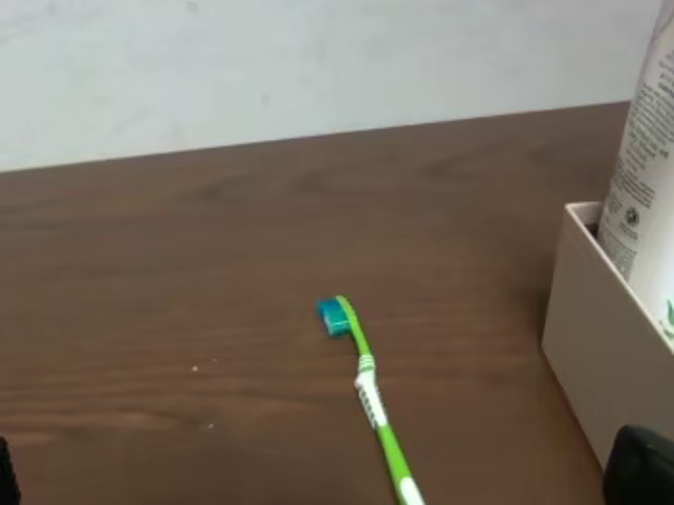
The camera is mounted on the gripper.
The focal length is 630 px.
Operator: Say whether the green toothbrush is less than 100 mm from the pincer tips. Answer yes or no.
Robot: no
